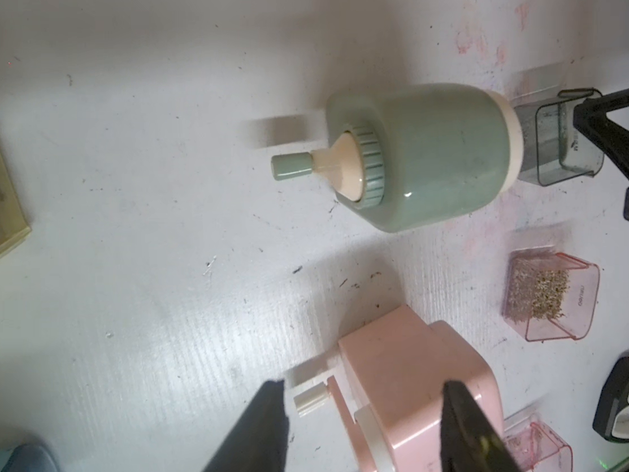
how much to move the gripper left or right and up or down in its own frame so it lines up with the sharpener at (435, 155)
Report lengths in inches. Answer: The gripper should go 1.1 inches right and 1.3 inches up.
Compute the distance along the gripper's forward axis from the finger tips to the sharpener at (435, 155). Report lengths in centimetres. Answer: 7.1 centimetres along the approach axis.
